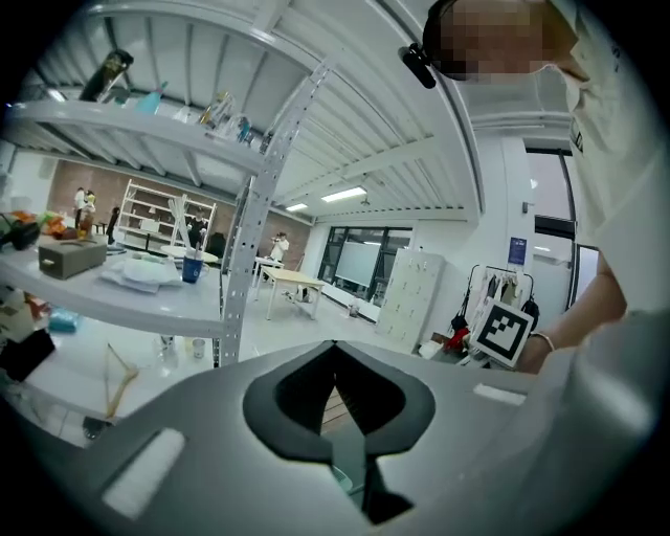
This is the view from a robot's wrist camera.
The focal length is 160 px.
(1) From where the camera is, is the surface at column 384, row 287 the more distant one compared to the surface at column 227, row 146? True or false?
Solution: True
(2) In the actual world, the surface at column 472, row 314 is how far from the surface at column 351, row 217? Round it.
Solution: Around 4.0 meters
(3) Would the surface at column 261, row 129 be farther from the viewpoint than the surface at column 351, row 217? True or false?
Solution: False
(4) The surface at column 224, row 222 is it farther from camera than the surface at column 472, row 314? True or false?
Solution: True
